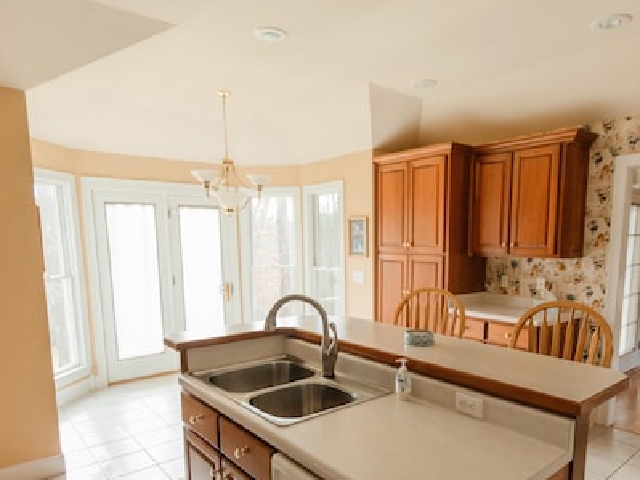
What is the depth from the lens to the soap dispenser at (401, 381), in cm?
169.9
